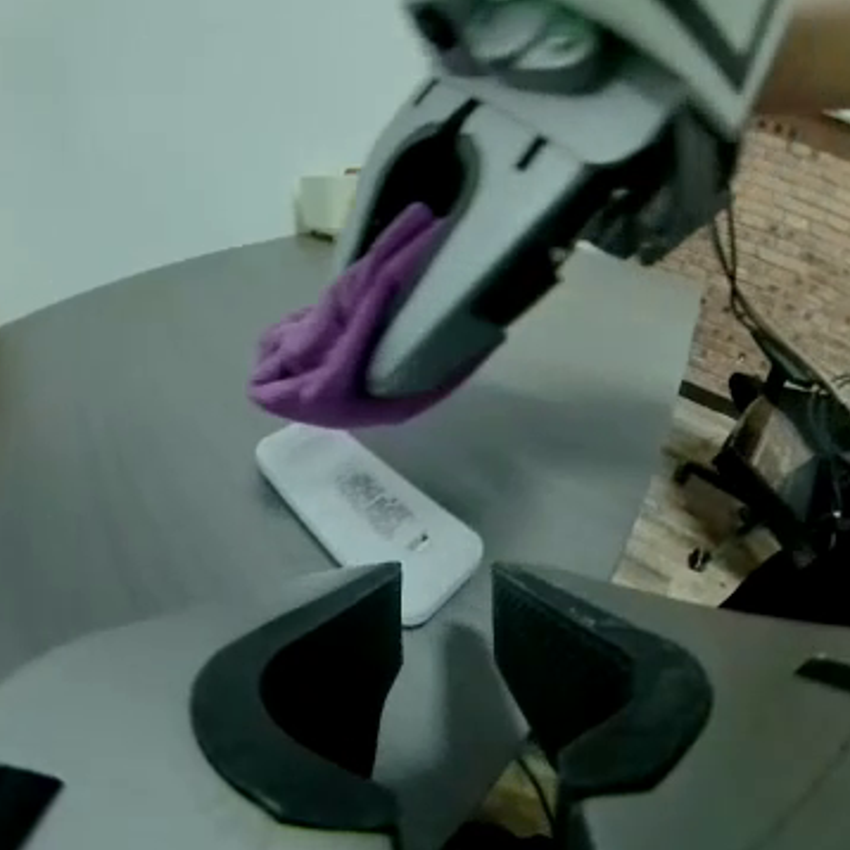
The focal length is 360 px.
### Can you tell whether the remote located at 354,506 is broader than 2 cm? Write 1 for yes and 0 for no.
1

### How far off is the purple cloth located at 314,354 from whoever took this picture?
The camera is separated from the purple cloth located at 314,354 by 12.0 cm.

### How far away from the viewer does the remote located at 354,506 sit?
Looking through the camera, the remote located at 354,506 is about 16.4 cm away.

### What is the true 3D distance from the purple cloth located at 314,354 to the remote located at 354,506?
Measured point to point, the purple cloth located at 314,354 and the remote located at 354,506 are 8.1 cm apart.

